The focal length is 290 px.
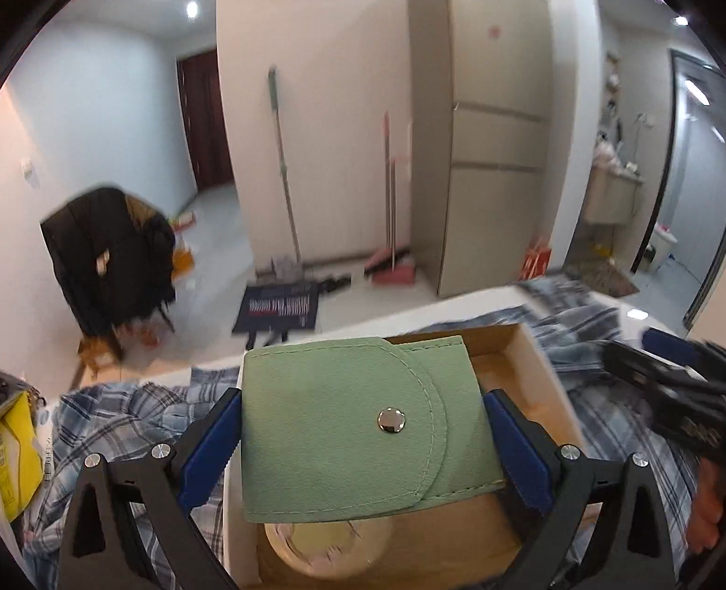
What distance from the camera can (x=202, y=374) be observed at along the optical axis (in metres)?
0.242

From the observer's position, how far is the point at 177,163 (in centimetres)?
283.1

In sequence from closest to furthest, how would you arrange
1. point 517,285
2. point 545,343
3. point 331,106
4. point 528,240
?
point 545,343 < point 517,285 < point 331,106 < point 528,240

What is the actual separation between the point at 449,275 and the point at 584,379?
1181 mm

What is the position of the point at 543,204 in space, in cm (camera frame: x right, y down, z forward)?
(106.9, -55.3, 139.3)

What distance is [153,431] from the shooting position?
171 mm

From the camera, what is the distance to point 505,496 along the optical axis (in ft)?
0.476

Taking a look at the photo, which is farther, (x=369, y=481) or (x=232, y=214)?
(x=232, y=214)

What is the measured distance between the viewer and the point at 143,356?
47.42 inches

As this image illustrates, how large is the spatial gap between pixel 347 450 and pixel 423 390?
36 mm

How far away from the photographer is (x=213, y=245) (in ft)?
7.080

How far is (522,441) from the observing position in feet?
0.235

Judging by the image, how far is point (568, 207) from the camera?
1300 millimetres

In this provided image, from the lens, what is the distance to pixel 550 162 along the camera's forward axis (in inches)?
48.73

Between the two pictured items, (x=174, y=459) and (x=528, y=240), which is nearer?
(x=174, y=459)

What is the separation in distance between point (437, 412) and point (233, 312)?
61.16 inches

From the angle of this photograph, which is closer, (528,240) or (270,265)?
(528,240)

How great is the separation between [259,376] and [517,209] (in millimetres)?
1398

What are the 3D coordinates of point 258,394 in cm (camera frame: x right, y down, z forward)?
(-4.1, 3.8, 10.1)

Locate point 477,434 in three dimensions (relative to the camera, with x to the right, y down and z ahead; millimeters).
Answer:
(43, 52, 92)

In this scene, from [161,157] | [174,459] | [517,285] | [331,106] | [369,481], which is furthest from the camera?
[161,157]

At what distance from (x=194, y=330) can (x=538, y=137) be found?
1.964 meters

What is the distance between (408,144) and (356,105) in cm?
35.0
